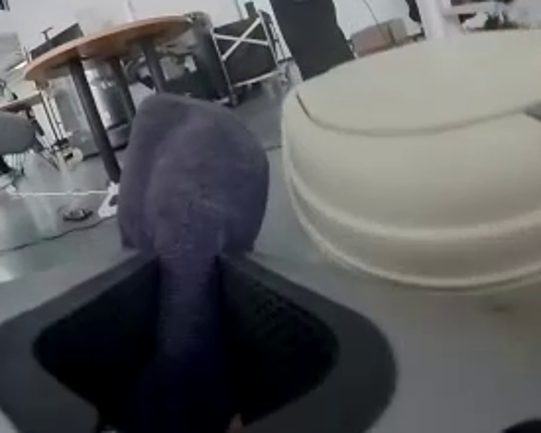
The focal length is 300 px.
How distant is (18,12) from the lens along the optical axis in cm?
293.6

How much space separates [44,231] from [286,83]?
90.85 inches

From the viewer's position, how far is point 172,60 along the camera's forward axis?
74.85 inches

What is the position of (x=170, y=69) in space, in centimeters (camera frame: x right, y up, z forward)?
(-71.5, 105.6, 190.5)

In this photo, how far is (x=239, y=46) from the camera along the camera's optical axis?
7.817 feet

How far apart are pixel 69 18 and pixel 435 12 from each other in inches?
182.16

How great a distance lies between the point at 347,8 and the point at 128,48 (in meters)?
4.975

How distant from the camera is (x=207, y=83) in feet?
8.691

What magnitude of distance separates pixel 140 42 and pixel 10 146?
1.487 m

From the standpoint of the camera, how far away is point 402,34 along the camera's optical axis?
2.639 metres

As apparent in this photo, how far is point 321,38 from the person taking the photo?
1.109m

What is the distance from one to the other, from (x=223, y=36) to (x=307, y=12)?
163.2cm

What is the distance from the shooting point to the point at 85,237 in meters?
1.020

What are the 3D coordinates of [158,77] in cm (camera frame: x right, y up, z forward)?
(-57.2, 70.6, 135.0)

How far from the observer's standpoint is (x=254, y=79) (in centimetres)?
255.4

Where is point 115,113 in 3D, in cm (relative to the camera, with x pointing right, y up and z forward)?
(-131.3, 82.7, 218.7)

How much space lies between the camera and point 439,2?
190.0 centimetres
